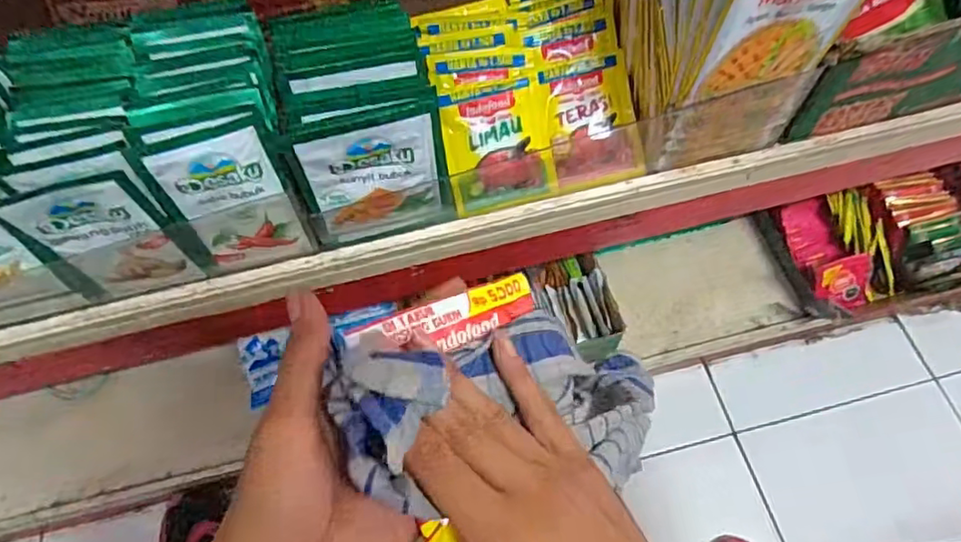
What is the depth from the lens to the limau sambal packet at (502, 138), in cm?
36.8
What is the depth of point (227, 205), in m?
0.32
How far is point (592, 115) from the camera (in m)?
0.37
